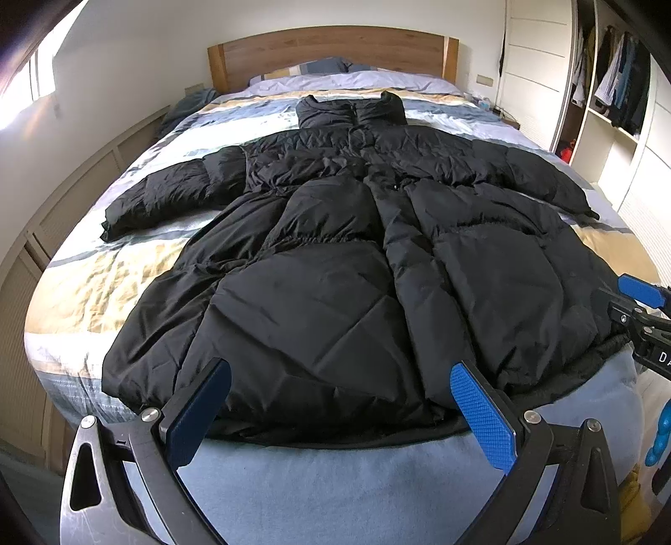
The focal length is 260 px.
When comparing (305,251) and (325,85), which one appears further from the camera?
(325,85)

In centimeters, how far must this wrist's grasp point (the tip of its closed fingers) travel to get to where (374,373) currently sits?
3.2

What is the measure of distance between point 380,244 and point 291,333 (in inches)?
5.63

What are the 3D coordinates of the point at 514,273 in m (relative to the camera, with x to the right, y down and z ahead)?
(0.163, -0.011, 0.202)

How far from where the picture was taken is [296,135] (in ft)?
1.64

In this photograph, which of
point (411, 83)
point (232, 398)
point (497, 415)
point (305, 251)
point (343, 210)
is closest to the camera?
point (497, 415)

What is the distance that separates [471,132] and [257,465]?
3.270 ft

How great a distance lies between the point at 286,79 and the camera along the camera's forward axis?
1.26 m

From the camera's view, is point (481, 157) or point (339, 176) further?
point (481, 157)

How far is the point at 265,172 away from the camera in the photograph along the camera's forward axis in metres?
0.37

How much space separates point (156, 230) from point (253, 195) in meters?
0.22

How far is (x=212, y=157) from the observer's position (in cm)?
44.6

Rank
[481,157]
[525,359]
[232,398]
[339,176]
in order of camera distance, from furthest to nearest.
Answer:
[481,157]
[339,176]
[525,359]
[232,398]

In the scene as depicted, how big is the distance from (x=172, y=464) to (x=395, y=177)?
43.7 cm

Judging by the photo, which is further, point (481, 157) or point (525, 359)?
point (481, 157)

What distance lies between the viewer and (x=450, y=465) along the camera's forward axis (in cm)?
12.6

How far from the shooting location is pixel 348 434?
0.488ft

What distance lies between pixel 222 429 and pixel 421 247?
224mm

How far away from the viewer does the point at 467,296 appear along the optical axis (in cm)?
19.6

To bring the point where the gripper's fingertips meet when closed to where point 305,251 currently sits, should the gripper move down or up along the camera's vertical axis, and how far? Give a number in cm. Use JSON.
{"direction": "up", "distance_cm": 6.5}

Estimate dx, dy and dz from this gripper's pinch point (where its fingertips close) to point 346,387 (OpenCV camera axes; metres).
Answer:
(0.004, 0.024, 0.009)

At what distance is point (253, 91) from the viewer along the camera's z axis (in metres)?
1.24

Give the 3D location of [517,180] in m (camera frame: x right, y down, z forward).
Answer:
(0.377, -0.223, 0.420)

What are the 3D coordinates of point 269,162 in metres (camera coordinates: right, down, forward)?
(-0.126, -0.219, 0.413)

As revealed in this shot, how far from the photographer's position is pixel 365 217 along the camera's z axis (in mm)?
272

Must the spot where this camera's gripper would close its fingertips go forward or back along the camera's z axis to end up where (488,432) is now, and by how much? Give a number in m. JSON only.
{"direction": "back", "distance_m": 0.064}

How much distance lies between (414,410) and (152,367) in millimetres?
188
